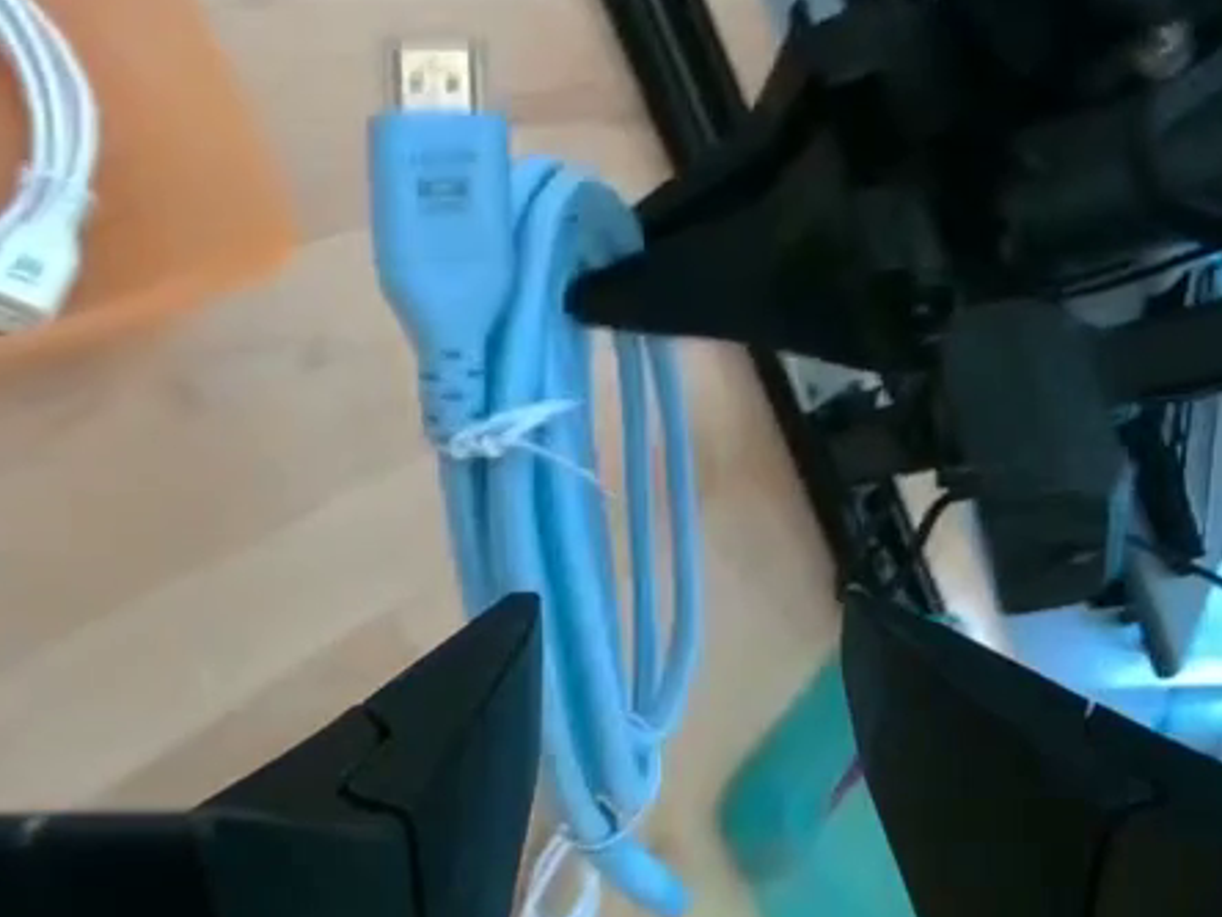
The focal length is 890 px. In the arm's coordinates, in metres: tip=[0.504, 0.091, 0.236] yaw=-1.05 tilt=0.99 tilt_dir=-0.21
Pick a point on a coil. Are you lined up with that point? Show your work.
Coil: at (543, 486)
Going straight down, the gripper lands at: (84, 706)
Offset right in the picture: about 0.002 m
Offset up in the picture: about 0.024 m
Picture right, in the arm's axes = (cos(yaw), sin(yaw)) = (cos(-1.05), sin(-1.05)) = (0.498, -0.867)
Picture up, in the arm's axes = (-sin(yaw), cos(yaw)) = (0.867, 0.498)
Move = offset right * picture right + offset up * picture up = 0.002 * (0.498, -0.867) + 0.024 * (0.867, 0.498) = (0.022, 0.010) m
Target = tip + move = (0.504, 0.091) + (0.022, 0.010) = (0.526, 0.101) m
Length of the move = sqrt(0.022^2 + 0.010^2) = 0.024 m
Lined up (within 0.02 m)? 0.024 >= 0.02, so no
